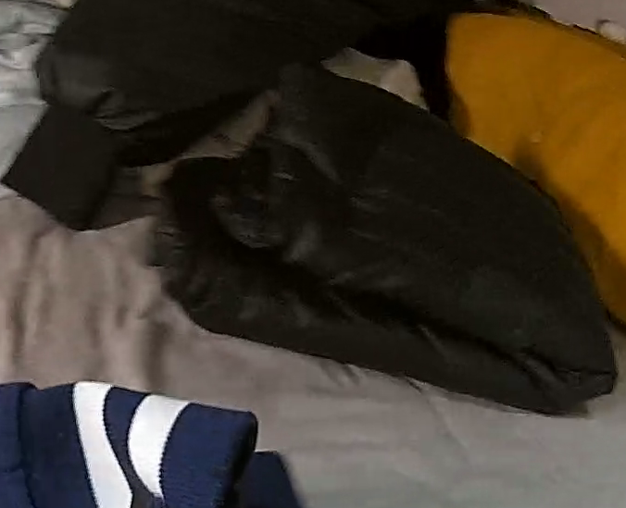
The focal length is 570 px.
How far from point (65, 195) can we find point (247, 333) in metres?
0.212

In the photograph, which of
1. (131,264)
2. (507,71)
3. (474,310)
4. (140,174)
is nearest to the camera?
(474,310)

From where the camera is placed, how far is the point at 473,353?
0.310 m

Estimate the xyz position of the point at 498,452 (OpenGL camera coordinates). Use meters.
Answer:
(0.105, -0.101, -0.284)

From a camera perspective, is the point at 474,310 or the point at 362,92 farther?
the point at 362,92

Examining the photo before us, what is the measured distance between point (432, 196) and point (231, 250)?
0.424ft

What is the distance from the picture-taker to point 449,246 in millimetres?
316

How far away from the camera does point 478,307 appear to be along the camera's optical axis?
0.989 ft

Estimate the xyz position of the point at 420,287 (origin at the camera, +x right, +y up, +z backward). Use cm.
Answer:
(5.8, -1.6, -30.1)

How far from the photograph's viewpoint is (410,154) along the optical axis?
0.369m

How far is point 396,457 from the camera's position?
26.8 cm

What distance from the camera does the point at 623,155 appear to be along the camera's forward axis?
1.494ft

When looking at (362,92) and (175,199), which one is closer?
(175,199)

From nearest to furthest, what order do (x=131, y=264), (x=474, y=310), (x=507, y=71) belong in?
(x=474, y=310) → (x=131, y=264) → (x=507, y=71)

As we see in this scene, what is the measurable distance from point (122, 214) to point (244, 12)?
0.212 metres

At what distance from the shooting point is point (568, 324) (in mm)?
306

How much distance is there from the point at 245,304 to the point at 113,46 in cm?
25.1

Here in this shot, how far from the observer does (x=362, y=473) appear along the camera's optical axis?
25.4 centimetres

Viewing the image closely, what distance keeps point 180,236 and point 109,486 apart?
0.191 metres

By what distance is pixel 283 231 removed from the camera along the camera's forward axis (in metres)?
0.302

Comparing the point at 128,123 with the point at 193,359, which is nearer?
the point at 193,359

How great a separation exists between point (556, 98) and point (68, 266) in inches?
19.34

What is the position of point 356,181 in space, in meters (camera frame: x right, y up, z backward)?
(0.027, 0.043, -0.337)
